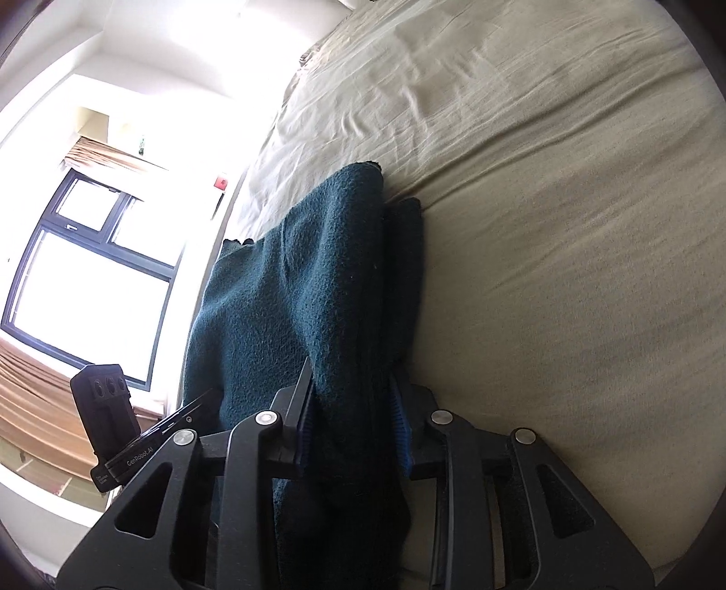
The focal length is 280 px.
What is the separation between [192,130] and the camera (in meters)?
1.768

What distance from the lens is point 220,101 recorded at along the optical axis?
68.63 inches

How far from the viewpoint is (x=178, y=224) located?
2.313 meters

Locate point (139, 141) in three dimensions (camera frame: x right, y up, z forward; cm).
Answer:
(-203.4, 141.0, 173.2)

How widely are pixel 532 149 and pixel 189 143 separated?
268.8cm

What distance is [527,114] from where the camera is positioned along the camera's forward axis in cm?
10.1

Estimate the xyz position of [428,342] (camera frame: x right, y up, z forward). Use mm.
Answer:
(33, -23, 120)

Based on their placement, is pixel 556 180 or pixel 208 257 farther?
pixel 208 257

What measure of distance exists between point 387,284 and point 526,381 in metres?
0.079

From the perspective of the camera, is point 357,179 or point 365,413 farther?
point 357,179

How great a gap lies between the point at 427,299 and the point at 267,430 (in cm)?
9.0

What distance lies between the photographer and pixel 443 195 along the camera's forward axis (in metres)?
0.136

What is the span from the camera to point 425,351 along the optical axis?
0.119m

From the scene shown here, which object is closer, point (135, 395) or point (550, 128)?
point (550, 128)

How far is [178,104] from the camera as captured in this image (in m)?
1.485

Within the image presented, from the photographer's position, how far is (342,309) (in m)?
0.111

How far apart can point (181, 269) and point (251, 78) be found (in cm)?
178.4

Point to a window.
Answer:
[90, 291]
